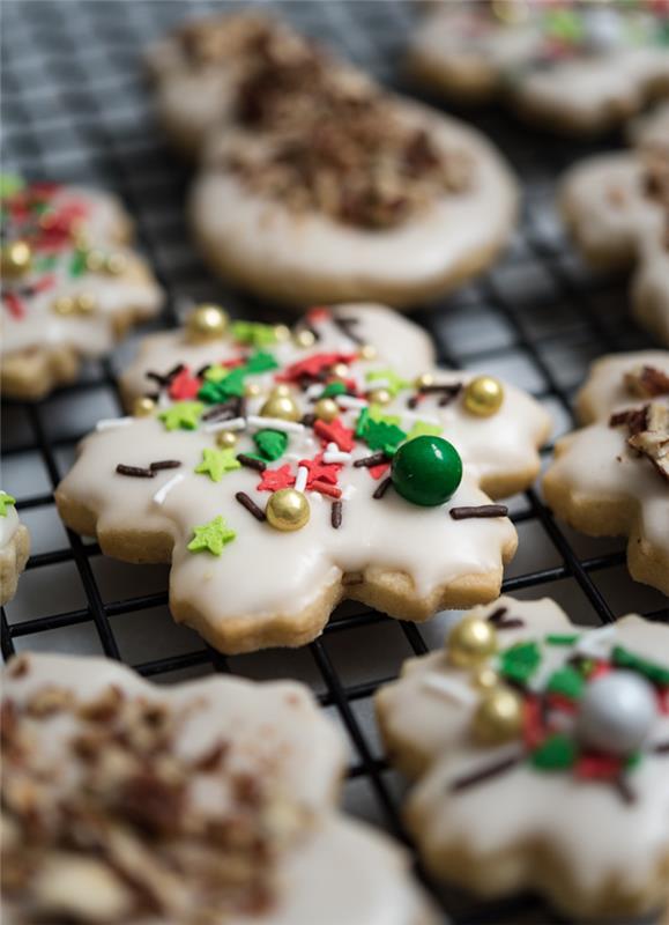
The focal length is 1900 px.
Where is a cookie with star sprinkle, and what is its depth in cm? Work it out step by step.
Position in the image: (306, 472)
Endpoints: (67, 475), (535, 472)
Size in the image = sqrt((535 - 67)^2 + (475 - 472)^2) = 468 px
Real size: about 7.0 cm
Depth = focal length * real size / size in the image = 1900 * 7.0 / 468 = 28.4 cm
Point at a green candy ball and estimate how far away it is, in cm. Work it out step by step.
Position in the image: (426, 471)
Endpoints: (393, 483), (459, 458)
Size in the image = sqrt((459 - 393)^2 + (483 - 458)^2) = 71 px
Real size: about 1.0 cm
Depth = focal length * real size / size in the image = 1900 * 1.0 / 71 = 26.8 cm
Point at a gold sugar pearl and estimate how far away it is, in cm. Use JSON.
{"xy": [498, 716], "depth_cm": 24.5}
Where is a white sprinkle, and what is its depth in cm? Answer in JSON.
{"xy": [274, 424], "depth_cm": 28.7}
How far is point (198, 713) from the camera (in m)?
0.251
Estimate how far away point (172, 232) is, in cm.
36.5
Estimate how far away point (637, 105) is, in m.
0.378
